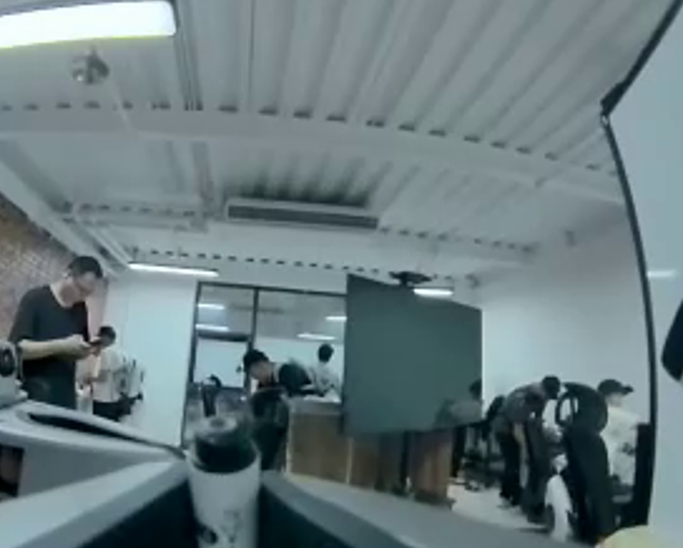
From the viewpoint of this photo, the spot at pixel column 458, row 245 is 15 feet away.
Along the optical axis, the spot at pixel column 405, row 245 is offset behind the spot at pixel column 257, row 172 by 4 feet.
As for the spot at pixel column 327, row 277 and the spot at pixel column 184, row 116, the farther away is the spot at pixel column 327, row 277.
